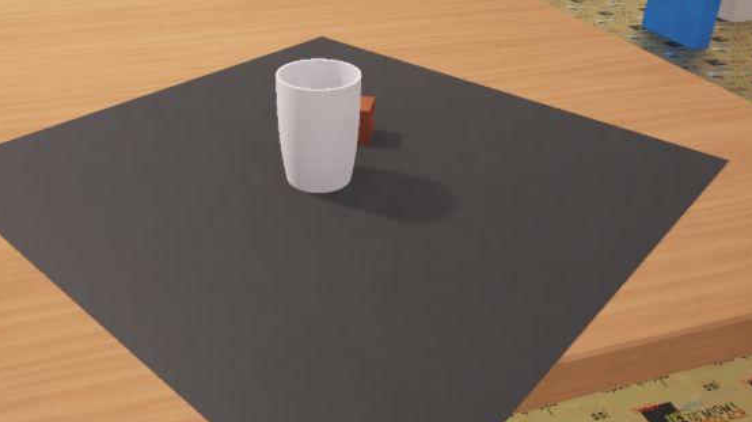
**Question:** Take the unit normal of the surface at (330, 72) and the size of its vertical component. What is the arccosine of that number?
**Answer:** 90 degrees

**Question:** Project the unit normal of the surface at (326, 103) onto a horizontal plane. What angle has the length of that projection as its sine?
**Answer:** 90 degrees

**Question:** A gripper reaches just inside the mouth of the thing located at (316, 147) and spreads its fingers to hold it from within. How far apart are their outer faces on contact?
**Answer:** 1.9 in

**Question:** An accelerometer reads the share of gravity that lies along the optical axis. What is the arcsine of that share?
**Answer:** 33 degrees

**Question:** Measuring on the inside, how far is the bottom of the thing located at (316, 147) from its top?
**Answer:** 2.7 in

